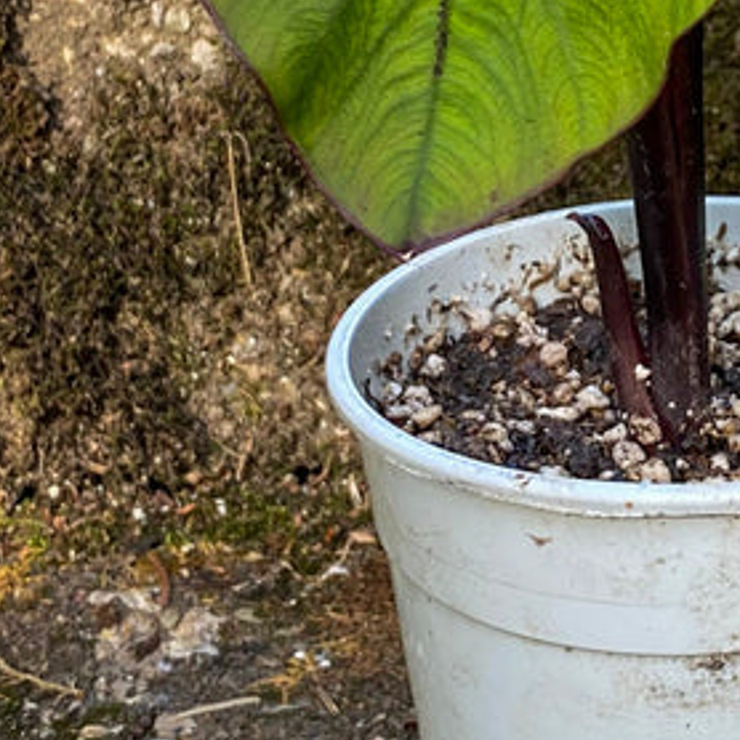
width of the dark purple stem located at x=674, y=238 (centimeters):
1
